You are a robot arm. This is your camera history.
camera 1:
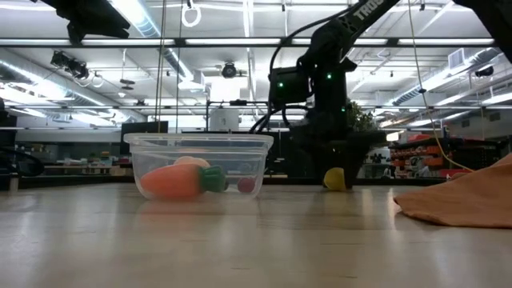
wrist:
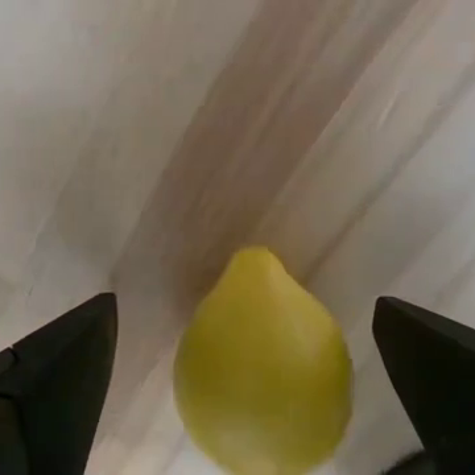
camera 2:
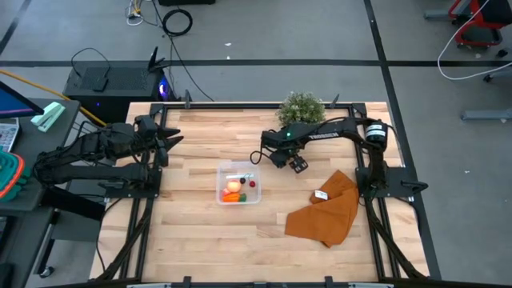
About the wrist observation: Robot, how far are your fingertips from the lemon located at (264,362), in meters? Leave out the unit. 0.019
